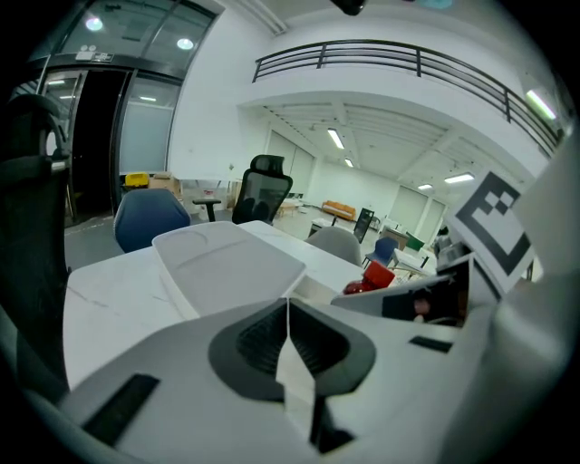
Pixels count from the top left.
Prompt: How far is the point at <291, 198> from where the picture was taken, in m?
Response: 5.50

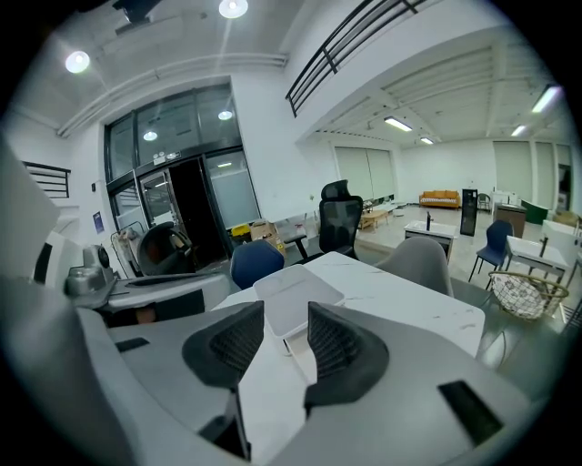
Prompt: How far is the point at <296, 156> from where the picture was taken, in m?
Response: 2.91

